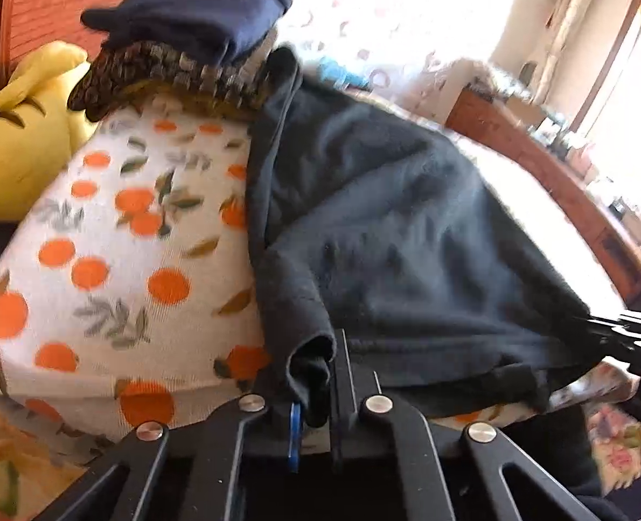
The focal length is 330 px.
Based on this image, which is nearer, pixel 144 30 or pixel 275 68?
pixel 144 30

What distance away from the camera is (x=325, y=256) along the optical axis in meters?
0.166

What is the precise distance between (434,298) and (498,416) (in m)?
0.075

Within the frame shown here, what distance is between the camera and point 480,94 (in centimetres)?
185.6

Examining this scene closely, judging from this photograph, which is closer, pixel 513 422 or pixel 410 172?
pixel 513 422

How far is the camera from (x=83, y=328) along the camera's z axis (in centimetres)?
11.0

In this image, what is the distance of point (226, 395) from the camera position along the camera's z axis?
0.383 feet

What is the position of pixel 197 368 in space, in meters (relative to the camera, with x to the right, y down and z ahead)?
(-0.048, 0.042, 0.121)

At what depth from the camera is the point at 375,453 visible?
0.064 metres

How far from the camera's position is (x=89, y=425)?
0.089 m

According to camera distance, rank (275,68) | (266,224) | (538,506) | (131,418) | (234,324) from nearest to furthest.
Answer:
(538,506), (131,418), (234,324), (266,224), (275,68)

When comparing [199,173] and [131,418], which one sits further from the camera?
[199,173]

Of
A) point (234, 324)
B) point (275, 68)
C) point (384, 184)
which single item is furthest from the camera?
point (275, 68)

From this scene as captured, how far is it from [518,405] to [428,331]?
0.076 m

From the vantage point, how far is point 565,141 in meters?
1.486

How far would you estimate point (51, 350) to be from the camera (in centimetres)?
9.8

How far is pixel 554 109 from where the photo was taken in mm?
1627

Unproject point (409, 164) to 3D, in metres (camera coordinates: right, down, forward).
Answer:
(0.067, -0.073, 0.242)

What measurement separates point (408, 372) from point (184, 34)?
275mm

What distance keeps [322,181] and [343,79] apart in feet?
6.118

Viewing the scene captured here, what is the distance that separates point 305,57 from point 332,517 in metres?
2.121

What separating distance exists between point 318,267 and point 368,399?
0.293 ft

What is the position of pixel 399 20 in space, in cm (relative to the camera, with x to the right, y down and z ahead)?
(48.1, -144.9, 161.1)
